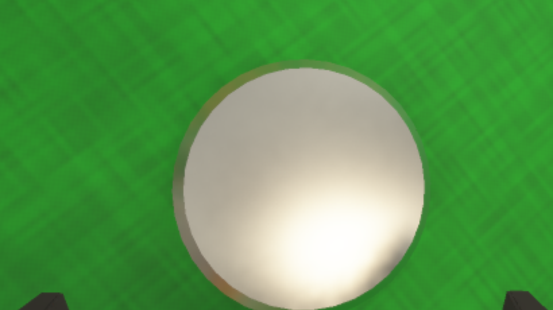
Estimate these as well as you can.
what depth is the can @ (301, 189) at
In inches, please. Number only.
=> 5.1
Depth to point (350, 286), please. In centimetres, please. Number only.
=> 12.7
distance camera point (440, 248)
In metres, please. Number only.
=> 0.164
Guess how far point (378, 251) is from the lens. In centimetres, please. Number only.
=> 12.8
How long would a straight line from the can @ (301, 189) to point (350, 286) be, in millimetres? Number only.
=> 35
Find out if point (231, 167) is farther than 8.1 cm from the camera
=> yes
